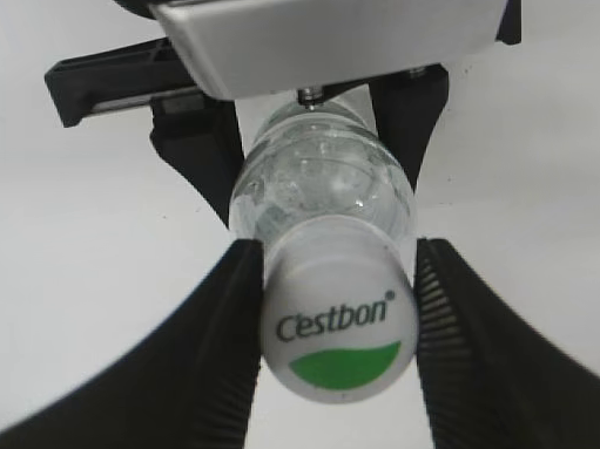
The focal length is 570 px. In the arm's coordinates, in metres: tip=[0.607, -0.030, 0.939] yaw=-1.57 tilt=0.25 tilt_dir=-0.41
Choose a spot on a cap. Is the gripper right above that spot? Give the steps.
Cap: pixel (335, 326)
Spot straight below the gripper: (341, 283)
Gap right in the image: about -0.003 m
Gap up in the image: about 0.001 m
Image right, in the arm's axes = (cos(yaw), sin(yaw)) = (cos(-1.57), sin(-1.57)) = (0.001, -1.000)
Image up, in the arm's axes = (-sin(yaw), cos(yaw)) = (1.000, 0.001)
Move = gap right * image right + gap up * image up = -0.003 * (0.001, -1.000) + 0.001 * (1.000, 0.001) = (0.001, 0.003) m
New position = tip + move = (0.607, -0.030) + (0.001, 0.003) = (0.608, -0.027) m
Length of the move = sqrt(0.001^2 + 0.003^2) = 0.003 m
Lined up (within 0.02 m)? 0.003 < 0.02, so yes
